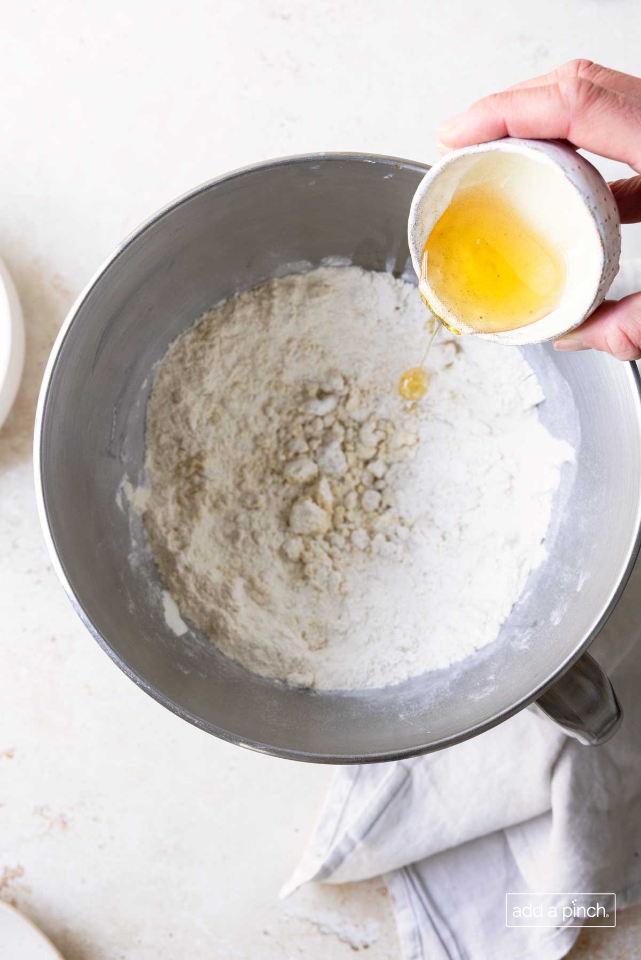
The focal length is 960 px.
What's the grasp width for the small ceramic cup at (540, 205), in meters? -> 0.065
